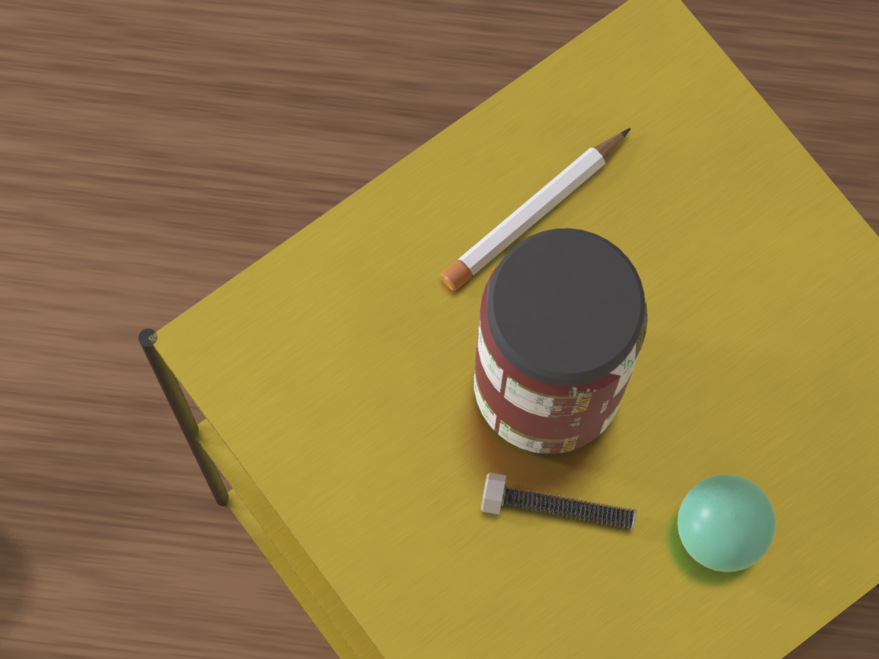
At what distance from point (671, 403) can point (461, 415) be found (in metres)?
0.096

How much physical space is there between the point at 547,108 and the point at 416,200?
0.077m

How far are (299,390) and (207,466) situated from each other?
283 mm

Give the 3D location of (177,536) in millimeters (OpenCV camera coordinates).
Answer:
(-165, 130, 1390)

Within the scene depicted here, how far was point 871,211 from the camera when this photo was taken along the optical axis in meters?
1.450

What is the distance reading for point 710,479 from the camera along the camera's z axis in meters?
0.966

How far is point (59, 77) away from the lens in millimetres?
1470

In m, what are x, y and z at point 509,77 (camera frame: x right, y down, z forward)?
(0.047, -0.168, 1.472)

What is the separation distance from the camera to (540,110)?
104.3 centimetres

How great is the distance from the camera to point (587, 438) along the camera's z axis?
0.980 metres

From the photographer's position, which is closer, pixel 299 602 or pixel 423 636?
pixel 423 636

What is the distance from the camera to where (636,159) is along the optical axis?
1.037 meters

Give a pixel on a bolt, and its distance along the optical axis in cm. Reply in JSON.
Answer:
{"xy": [551, 504], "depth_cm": 98.2}

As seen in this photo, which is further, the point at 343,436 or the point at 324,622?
the point at 324,622

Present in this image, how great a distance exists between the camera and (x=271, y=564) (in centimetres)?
137.7

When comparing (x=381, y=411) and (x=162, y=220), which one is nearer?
(x=381, y=411)

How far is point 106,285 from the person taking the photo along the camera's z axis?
1433mm

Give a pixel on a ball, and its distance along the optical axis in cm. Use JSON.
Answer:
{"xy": [727, 523], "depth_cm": 94.9}

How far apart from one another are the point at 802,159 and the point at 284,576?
49.0cm
